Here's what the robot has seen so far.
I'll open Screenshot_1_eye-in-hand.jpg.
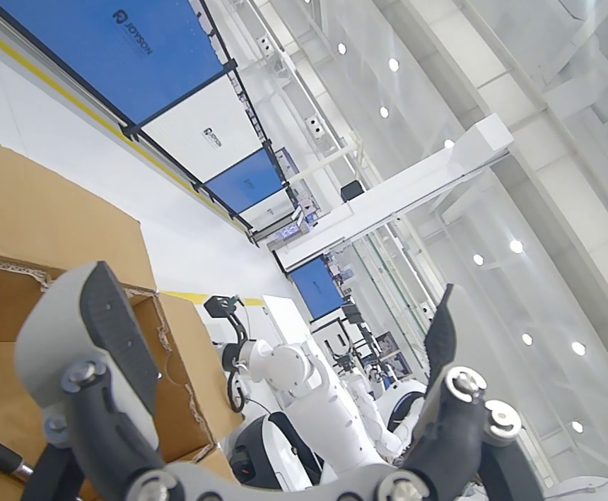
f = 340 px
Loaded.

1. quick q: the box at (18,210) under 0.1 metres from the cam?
no
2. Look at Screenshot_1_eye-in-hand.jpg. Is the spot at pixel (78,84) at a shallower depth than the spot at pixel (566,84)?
yes
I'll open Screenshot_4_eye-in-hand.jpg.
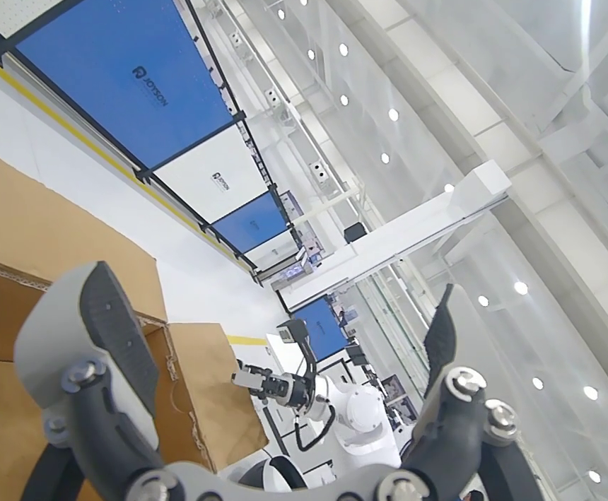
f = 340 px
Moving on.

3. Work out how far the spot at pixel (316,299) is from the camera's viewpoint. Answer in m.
approx. 6.46 metres
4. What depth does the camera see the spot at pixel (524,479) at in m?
approx. 0.07 metres
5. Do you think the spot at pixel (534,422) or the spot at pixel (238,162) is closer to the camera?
the spot at pixel (238,162)
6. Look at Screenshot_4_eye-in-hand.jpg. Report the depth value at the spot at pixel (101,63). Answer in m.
approx. 2.08 metres
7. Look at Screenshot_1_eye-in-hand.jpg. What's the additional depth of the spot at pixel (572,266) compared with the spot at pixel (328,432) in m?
approx. 4.80 metres
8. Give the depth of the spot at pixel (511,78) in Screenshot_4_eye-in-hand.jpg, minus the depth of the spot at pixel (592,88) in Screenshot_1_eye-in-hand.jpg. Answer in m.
0.69 metres
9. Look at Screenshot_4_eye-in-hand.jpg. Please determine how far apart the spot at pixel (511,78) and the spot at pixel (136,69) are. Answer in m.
approx. 5.22 metres
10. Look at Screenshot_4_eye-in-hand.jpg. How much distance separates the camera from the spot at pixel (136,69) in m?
approx. 2.23 metres
